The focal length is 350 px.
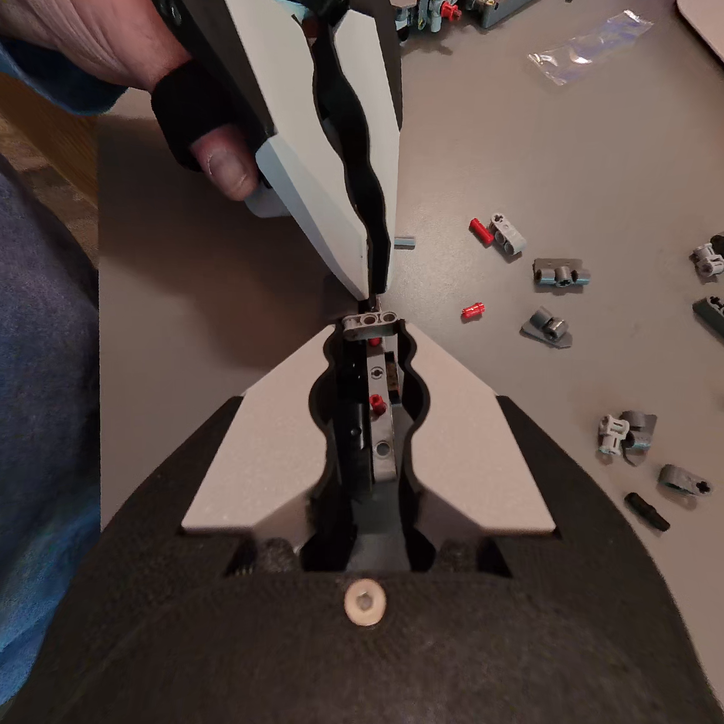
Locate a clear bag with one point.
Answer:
[590,47]

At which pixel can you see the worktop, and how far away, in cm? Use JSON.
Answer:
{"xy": [540, 158], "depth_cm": 19.9}

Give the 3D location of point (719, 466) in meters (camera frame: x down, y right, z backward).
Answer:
(0.044, 0.152, -0.146)

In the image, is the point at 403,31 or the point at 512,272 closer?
the point at 512,272

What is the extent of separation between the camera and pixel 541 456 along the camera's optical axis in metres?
0.076

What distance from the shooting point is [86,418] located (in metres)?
0.172

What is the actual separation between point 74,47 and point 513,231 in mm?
203

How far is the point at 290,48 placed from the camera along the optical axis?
0.112m

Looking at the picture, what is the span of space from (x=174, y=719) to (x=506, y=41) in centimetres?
33.7

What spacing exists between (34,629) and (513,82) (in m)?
0.417

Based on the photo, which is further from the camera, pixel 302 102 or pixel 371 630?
pixel 302 102

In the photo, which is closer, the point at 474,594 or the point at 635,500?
the point at 474,594

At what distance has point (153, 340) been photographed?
0.175m

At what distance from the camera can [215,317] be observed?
0.178 metres

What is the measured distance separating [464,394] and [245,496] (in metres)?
0.059

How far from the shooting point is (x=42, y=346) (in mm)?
153

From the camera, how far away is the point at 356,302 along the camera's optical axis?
17.7 centimetres

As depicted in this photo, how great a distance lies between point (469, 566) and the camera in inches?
2.24

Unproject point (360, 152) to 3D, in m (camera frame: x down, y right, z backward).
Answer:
(-0.082, 0.000, -0.137)
